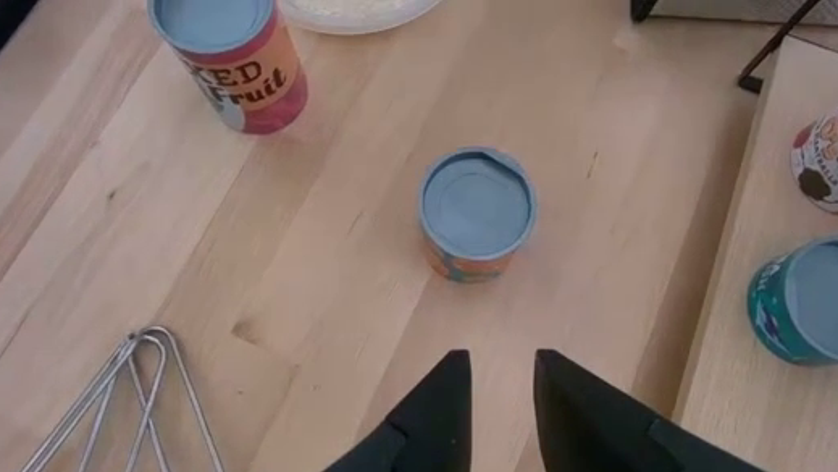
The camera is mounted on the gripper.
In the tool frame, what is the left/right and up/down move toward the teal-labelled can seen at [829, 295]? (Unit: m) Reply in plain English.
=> The in-plane displacement from the gripper axis to the teal-labelled can seen at [829, 295] amounts to 0.178 metres right and 0.040 metres down.
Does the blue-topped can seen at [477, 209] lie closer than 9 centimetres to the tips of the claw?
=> no
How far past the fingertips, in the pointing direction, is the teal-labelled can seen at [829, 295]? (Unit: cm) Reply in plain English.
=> Along the tool axis, the teal-labelled can seen at [829, 295] sits beyond the tool tip by 14.8 centimetres.
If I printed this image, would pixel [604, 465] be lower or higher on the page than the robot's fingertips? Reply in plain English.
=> In the image, pixel [604, 465] appears lower than the robot's fingertips.
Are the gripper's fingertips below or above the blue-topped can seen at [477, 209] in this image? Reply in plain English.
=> The gripper's fingertips appear below the blue-topped can seen at [477, 209] in the image.
